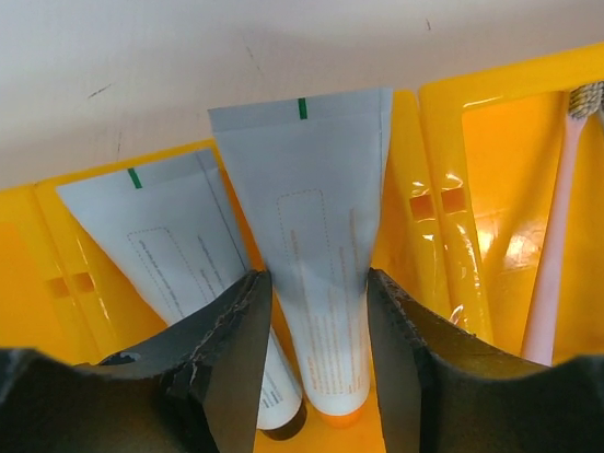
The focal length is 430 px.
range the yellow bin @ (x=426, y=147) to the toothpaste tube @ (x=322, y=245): 1.7 inches
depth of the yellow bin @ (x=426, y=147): 4.8 inches
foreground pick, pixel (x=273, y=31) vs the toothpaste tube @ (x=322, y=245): the toothpaste tube @ (x=322, y=245)
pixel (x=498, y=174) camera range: 7.6 inches
